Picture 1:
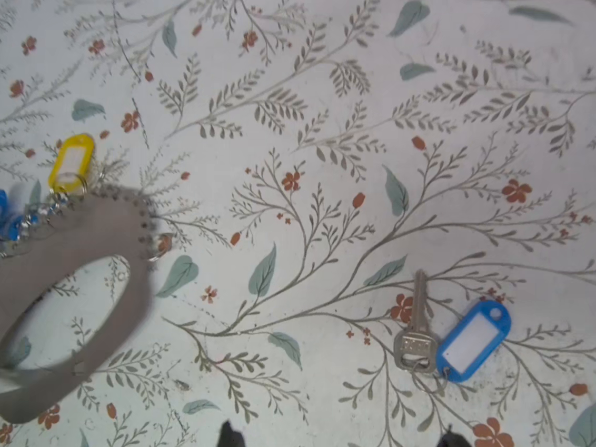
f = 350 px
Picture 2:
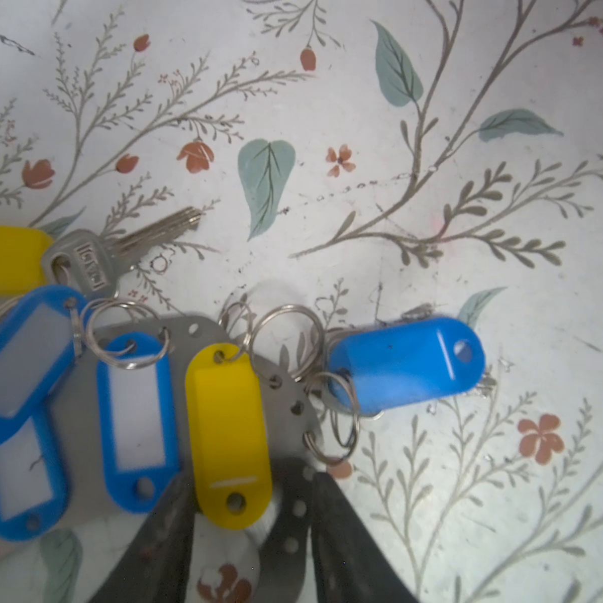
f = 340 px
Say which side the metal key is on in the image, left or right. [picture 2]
left
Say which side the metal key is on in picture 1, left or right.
right
